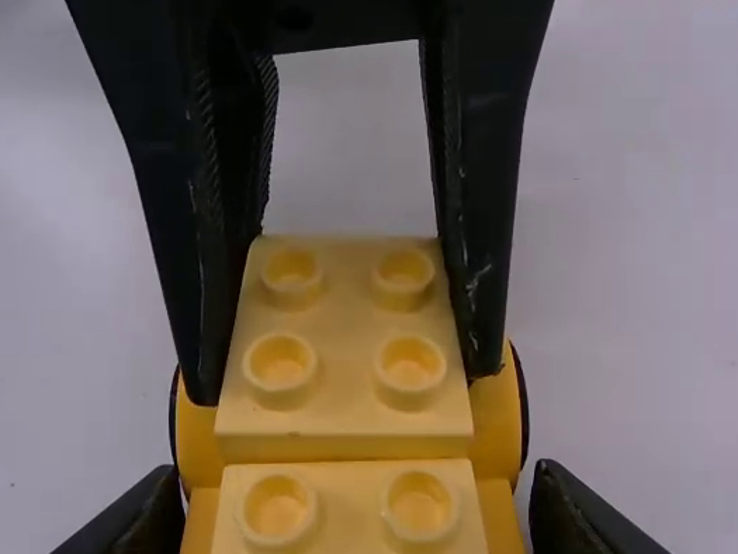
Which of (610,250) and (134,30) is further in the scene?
(610,250)

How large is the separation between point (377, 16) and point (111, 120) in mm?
156

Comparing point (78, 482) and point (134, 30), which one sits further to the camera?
point (78, 482)

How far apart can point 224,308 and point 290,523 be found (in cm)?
3.0

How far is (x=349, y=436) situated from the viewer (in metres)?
0.07

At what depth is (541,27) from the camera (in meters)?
0.07

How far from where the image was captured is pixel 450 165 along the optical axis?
0.07m

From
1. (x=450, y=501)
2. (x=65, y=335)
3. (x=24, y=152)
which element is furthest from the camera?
(x=24, y=152)

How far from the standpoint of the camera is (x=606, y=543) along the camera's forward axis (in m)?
0.07

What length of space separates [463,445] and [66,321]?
0.12 metres

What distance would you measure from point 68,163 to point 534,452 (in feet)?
0.62

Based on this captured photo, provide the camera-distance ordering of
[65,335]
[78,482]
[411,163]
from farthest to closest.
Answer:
[411,163] > [65,335] > [78,482]

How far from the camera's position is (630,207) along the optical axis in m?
0.17

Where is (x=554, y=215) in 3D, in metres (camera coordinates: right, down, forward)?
(0.055, -0.018, 0.165)

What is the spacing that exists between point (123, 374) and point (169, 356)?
1.2 cm

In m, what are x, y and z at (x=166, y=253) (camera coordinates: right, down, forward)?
(-0.027, -0.003, 0.072)

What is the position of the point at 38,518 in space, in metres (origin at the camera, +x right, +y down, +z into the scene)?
(-0.066, 0.048, 0.107)

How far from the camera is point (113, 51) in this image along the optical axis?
0.07 m

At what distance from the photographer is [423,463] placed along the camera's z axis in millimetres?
69

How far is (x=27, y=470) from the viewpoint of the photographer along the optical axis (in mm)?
114

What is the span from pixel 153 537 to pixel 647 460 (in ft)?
0.30

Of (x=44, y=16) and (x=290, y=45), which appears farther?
(x=44, y=16)

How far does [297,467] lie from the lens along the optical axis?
69 mm
